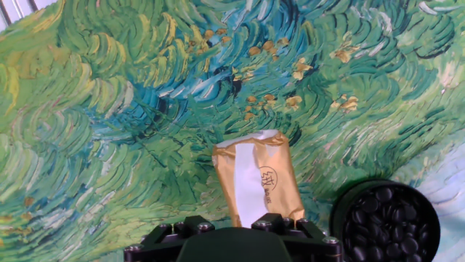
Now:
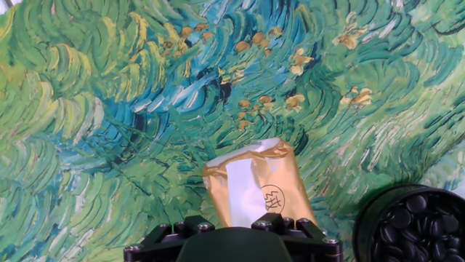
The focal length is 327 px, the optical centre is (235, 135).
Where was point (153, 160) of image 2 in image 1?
[171, 138]
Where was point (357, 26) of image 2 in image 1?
[351, 44]
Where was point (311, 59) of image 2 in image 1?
[310, 67]
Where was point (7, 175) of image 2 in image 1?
[46, 139]
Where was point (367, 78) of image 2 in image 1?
[355, 88]
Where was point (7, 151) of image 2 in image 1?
[48, 118]
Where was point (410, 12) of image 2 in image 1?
[397, 37]
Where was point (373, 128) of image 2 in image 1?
[355, 130]
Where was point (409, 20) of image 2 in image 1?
[395, 43]
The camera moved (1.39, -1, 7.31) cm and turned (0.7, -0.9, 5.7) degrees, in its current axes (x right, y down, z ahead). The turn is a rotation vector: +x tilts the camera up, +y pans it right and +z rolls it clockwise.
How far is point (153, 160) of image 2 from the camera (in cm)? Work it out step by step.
Same point in image 1: (171, 138)
Lens distortion: small
With the camera's turn undone = (171, 138) rotated by (-0.7, 0.9, -5.7) degrees = (177, 148)
Parallax in x = 177 - 153 = 24 px
Pixels from centre = 177 - 235 = -58 px
Depth = (focal length * move right - pixels from centre * move ahead) / parallax = (327 * 1.39 - (-58) * 7.31) / 24 = (454.53 - (-423.98)) / 24 = 878.51 / 24 = 36.6 cm
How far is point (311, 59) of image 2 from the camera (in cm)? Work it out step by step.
Same point in image 1: (310, 67)
Lens distortion: small
With the camera's turn undone = (310, 67) rotated by (-0.7, 0.9, -5.7) degrees = (308, 64)
Parallax in y = 64 - 59 = 5 px, too small to triangulate
Estimated depth: about 37.9 cm
